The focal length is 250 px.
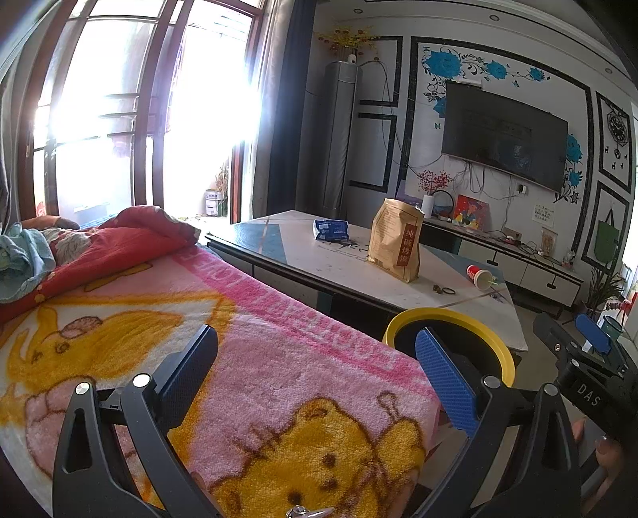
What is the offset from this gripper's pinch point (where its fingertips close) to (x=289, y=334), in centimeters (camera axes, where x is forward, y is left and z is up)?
(18.3, 3.7, -6.1)

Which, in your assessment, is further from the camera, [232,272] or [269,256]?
[269,256]

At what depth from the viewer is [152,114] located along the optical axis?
43.56 inches

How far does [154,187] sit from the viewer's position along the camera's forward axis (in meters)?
1.34

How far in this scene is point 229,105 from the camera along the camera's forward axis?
1892 millimetres

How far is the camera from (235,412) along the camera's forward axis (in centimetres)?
19.2

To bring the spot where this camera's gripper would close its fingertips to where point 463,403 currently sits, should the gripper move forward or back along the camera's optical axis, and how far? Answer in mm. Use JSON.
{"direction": "back", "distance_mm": 71}

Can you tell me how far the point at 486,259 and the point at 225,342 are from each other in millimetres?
1977

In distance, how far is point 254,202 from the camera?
6.046 feet

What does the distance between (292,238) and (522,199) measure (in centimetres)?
207.7

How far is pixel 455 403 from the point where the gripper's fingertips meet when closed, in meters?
0.08

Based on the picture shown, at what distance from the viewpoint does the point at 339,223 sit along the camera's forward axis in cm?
114.5

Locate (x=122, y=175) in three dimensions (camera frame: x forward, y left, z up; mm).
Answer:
(1115, 1247, 554)

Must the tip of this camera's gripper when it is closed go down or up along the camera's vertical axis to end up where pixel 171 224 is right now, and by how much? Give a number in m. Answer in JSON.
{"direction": "up", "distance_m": 0.119}

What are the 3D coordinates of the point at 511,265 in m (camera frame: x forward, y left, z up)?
(1.502, -1.539, -0.028)

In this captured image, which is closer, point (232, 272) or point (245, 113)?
point (232, 272)

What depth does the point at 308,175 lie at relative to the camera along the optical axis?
7.389ft

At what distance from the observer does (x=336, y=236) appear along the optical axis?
3.626 feet

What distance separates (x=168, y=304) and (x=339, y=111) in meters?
2.22

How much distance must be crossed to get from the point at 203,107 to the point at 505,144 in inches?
112.01

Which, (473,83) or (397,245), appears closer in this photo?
(397,245)

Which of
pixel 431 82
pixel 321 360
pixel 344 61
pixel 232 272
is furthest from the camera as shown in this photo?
pixel 344 61

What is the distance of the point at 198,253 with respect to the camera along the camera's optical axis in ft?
1.66

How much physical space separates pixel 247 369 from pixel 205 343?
0.18 meters

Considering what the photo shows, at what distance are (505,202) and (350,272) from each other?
1.90 metres

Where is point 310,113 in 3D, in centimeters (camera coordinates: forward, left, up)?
(202.1, 6.7, 141.1)

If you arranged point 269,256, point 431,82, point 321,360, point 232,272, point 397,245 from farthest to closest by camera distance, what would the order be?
1. point 431,82
2. point 269,256
3. point 397,245
4. point 232,272
5. point 321,360
